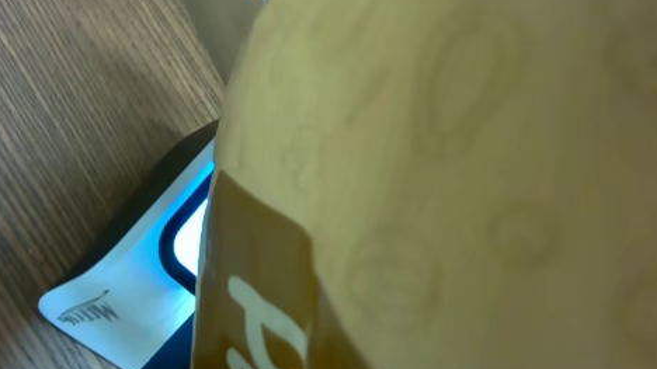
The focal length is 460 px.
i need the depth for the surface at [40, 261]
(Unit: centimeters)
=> approx. 20.3 cm
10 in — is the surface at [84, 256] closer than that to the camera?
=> yep
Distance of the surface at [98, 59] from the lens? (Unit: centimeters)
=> approx. 24.5 cm
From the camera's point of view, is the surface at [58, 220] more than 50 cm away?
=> nope
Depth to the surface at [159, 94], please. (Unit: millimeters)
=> approx. 270 mm
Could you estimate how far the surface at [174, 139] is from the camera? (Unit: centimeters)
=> approx. 27.2 cm
